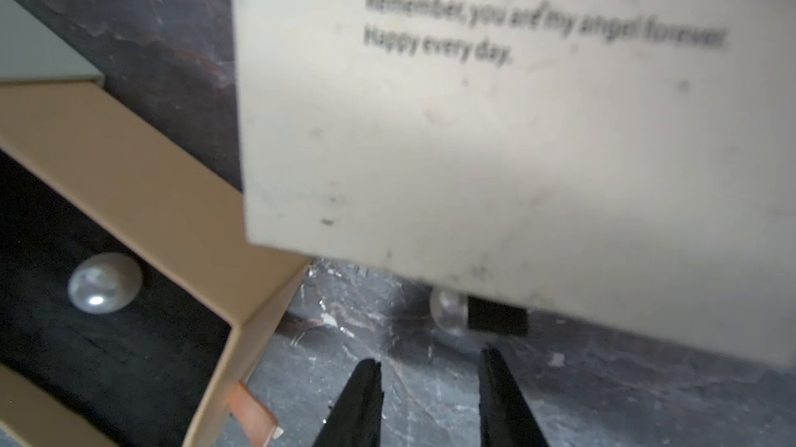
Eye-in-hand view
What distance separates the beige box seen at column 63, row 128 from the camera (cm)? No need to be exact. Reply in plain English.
Estimated at 8 centimeters.
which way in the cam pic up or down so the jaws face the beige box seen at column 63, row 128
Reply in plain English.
Up from the camera's view.
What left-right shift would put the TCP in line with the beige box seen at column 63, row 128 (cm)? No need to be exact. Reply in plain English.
Approximately 8 centimeters left.
